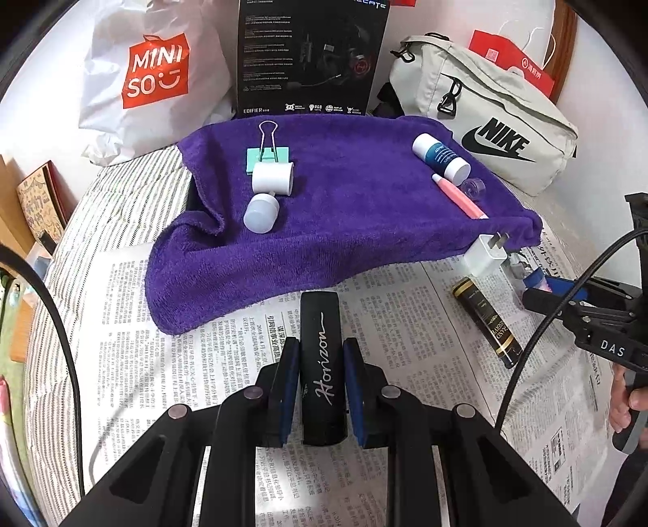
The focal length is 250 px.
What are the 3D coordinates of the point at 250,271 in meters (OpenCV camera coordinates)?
(-0.039, -0.006, 0.135)

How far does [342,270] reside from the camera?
0.522 feet

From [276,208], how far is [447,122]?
317 mm

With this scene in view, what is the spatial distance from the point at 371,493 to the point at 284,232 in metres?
0.180

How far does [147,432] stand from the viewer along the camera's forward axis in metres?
0.051

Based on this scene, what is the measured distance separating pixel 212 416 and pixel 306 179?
0.692ft

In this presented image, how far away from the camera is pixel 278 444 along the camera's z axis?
0.211 ft

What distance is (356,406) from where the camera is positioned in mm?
77

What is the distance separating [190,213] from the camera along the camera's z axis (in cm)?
14.1

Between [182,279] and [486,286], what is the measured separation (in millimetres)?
230

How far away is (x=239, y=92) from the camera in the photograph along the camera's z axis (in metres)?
0.273

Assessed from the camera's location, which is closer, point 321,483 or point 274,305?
point 321,483

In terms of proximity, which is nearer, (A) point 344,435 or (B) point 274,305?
(A) point 344,435

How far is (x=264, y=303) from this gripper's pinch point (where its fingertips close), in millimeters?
47

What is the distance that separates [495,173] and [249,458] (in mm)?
484

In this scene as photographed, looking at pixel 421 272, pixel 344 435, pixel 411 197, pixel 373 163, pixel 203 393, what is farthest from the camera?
pixel 373 163

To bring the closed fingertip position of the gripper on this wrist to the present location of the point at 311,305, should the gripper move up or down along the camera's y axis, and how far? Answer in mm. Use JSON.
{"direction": "up", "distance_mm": 22}

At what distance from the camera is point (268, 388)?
8.2 centimetres

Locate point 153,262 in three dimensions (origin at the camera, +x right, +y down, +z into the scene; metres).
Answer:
(-0.100, -0.011, 0.125)

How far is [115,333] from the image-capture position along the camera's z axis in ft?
0.408

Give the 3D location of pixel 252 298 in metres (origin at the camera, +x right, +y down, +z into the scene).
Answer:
(-0.042, 0.010, 0.150)

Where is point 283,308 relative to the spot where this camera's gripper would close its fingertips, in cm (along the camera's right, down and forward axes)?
(-2.3, -1.8, 2.3)

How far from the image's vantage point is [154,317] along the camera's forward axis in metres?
0.129

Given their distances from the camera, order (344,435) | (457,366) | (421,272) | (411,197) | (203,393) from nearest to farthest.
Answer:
1. (344,435)
2. (203,393)
3. (457,366)
4. (421,272)
5. (411,197)

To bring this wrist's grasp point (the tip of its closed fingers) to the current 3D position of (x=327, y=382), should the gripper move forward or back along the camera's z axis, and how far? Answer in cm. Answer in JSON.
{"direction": "back", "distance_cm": 2.5}

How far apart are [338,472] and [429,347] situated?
9.6cm

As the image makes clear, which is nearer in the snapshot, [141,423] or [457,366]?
[141,423]
